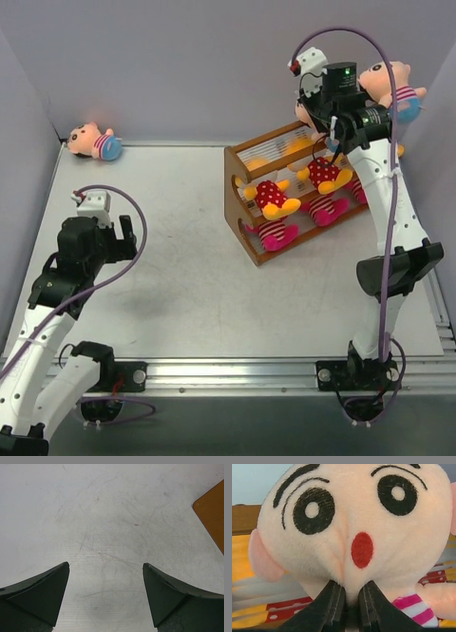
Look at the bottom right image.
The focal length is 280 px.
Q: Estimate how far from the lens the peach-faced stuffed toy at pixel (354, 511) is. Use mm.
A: I'd estimate 123 millimetres.
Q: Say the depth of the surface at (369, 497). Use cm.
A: Close to 12.5 centimetres.
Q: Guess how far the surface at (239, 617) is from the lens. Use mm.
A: Close to 262 millimetres.
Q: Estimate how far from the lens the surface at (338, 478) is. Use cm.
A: The depth is 13.0 centimetres.
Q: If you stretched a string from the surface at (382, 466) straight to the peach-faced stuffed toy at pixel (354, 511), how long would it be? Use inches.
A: Straight line: 1.2 inches.
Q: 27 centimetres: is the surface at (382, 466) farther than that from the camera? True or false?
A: False.
